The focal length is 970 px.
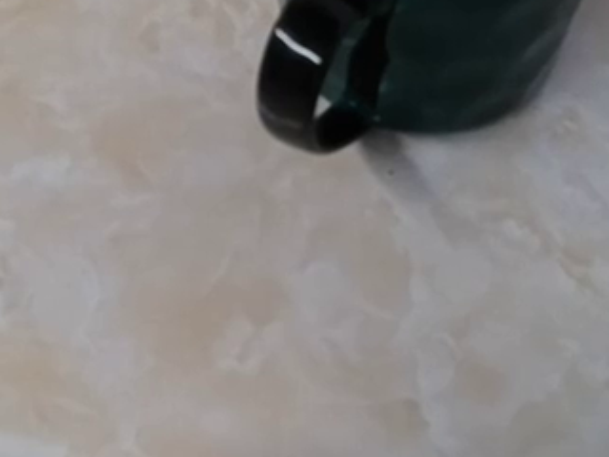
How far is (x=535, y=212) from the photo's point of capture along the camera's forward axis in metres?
0.267

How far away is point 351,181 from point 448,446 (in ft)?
0.256

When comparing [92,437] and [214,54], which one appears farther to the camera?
[214,54]

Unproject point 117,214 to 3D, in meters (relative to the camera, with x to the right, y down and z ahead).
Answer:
(-0.052, -0.004, 0.267)

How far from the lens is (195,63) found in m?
0.290

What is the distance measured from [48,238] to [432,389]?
11.2 centimetres

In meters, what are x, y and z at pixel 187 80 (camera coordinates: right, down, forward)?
(-0.035, -0.044, 0.287)

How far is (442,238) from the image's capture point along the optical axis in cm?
26.3

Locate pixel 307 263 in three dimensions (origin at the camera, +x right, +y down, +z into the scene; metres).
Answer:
(0.001, 0.009, 0.260)

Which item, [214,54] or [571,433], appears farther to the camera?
[214,54]

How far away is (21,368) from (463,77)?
0.138m

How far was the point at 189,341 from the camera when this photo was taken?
251 mm

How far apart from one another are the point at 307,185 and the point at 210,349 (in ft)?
0.178

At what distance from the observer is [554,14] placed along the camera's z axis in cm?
23.5

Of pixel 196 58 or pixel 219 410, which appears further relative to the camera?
pixel 196 58

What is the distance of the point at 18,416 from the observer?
24.1cm

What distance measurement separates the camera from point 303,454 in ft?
0.779

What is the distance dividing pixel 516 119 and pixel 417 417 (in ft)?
0.308

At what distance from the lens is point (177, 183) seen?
271 millimetres

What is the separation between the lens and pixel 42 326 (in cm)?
25.2

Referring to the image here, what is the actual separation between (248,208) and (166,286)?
0.032m
